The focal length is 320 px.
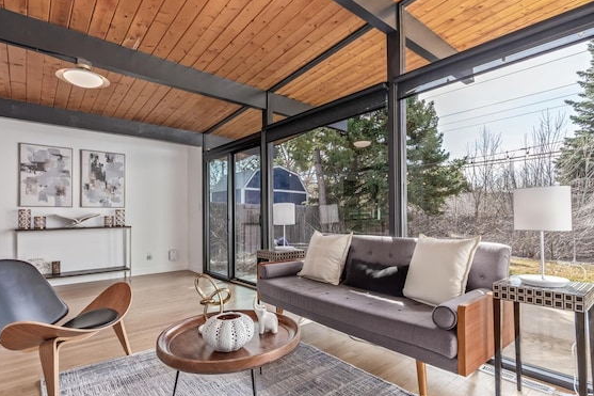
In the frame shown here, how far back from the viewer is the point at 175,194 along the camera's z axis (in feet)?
21.3

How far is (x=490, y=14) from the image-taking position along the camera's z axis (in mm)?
2648

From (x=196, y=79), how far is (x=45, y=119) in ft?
9.12

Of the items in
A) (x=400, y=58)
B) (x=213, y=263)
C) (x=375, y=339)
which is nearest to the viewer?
(x=375, y=339)

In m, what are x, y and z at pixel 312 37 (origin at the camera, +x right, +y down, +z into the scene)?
(0.17, -1.62, 3.32)

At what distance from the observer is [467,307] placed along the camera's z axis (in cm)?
167

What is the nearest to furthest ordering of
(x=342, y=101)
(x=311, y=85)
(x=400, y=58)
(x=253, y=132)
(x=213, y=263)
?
(x=400, y=58), (x=342, y=101), (x=311, y=85), (x=253, y=132), (x=213, y=263)

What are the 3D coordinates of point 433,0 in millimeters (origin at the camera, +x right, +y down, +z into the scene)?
(1137, -1637, 2707)

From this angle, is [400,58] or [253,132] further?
[253,132]

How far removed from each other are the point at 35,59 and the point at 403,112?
3.87 metres

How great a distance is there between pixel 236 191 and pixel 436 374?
13.2 ft

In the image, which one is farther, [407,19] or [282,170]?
[282,170]

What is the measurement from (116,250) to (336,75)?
4.74m

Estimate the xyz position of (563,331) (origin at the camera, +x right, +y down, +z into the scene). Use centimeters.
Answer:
(178, 89, 210)

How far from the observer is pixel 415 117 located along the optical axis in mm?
2905

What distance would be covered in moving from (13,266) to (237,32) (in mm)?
2671

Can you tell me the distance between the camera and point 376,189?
10.5ft

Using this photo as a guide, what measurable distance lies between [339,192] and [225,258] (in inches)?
113

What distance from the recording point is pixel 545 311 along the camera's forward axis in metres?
2.19

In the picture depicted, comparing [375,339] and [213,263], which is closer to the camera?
[375,339]

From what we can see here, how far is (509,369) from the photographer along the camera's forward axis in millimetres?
2203

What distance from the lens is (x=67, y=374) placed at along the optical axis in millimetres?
2231

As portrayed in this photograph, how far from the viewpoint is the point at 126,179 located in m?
5.88
